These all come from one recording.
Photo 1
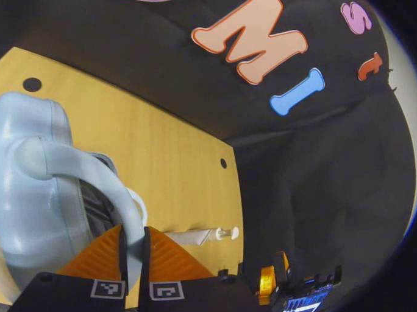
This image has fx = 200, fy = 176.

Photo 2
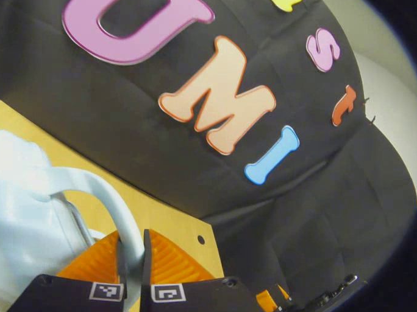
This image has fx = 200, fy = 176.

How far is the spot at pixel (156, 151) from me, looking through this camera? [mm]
610
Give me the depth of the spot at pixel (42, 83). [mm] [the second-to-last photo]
345
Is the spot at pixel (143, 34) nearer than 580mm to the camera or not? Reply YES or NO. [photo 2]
YES
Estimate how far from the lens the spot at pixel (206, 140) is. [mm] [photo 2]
627
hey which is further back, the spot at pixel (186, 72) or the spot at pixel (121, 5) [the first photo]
spot at pixel (186, 72)
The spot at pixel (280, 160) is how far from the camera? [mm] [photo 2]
801
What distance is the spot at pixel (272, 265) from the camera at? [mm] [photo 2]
832
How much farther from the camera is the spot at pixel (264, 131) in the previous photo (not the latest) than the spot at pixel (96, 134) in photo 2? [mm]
428
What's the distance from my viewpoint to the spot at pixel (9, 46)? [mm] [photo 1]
240
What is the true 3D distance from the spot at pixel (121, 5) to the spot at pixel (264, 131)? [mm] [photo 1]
833
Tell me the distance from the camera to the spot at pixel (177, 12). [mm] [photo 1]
333
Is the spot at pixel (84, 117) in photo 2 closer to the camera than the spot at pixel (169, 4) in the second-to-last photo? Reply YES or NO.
NO
